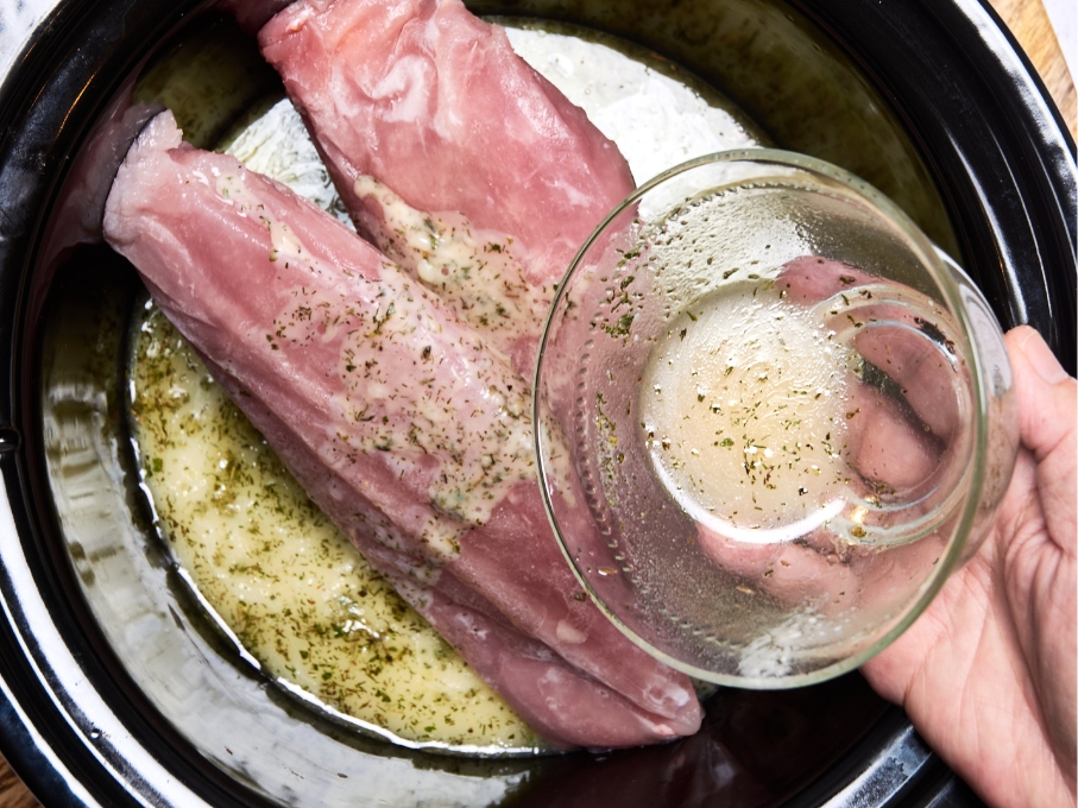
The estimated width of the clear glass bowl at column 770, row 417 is 13.5 cm.
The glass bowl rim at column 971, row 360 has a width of 12.3 cm.
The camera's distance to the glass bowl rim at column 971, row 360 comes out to 39.1 cm.
